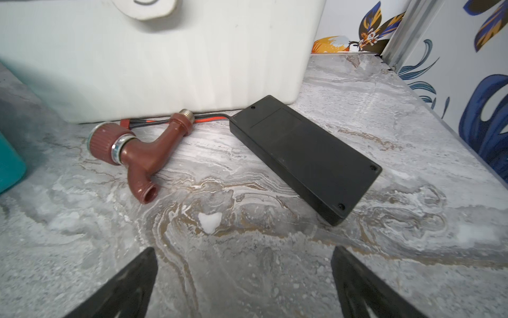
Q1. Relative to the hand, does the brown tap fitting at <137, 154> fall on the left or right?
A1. left

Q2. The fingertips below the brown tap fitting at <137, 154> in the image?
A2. yes

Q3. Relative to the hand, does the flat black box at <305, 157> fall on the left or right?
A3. right

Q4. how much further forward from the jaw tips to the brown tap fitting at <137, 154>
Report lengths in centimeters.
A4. 8.9

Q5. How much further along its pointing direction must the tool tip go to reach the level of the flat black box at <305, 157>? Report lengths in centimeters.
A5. 9.2

